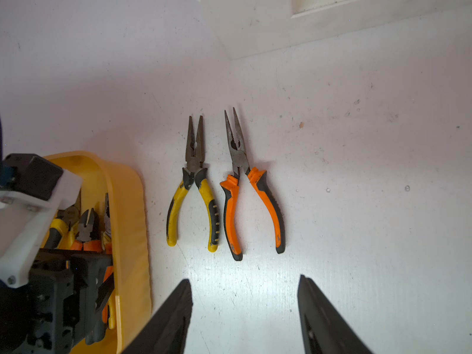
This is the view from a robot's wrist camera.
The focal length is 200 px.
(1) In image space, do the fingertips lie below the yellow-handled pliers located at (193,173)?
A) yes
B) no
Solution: A)
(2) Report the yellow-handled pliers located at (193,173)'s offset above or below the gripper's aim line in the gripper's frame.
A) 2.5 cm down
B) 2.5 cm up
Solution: A)
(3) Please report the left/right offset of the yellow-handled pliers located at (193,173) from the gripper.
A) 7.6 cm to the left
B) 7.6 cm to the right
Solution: A)
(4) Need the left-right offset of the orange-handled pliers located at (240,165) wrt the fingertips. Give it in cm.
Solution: 1.3 cm to the left
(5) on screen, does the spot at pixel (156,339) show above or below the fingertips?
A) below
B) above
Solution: A)
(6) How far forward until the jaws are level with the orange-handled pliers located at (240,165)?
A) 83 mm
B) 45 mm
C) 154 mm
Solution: C)
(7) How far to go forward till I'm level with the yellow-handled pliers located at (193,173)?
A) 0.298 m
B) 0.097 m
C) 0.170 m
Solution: C)
